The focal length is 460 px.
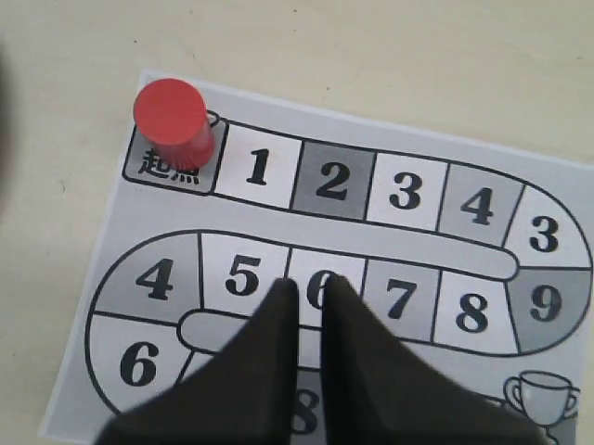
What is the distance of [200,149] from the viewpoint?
24.3cm

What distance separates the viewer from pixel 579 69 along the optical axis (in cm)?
30.8

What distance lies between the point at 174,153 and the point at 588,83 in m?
0.27

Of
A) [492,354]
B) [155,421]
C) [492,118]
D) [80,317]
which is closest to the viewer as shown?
[155,421]

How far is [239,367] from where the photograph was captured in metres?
0.07

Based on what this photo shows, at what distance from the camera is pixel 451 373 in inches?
10.57

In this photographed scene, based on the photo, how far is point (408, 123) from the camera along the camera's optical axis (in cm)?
29.0

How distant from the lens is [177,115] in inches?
8.64

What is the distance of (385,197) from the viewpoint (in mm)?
281

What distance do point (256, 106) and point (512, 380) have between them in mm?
223

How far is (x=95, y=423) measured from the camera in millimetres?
244

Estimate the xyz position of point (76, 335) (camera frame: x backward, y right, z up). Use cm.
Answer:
(-25.0, -11.9, -7.1)

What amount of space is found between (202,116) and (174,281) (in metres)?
0.10

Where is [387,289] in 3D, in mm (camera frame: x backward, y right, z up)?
(-272, 54, -51)

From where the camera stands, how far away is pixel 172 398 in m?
0.06

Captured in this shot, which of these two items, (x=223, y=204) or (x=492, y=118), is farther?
(x=492, y=118)

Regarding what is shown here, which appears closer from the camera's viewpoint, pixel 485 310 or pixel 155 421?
pixel 155 421

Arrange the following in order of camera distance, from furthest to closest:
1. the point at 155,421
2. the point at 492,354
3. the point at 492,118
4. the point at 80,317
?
the point at 492,118 > the point at 492,354 > the point at 80,317 > the point at 155,421

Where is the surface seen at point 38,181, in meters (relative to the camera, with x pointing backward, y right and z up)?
(-0.261, -0.146, 0.013)

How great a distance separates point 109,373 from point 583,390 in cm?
27.3

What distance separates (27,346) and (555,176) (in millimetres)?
326

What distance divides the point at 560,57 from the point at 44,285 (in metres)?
0.35

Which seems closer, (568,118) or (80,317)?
(80,317)
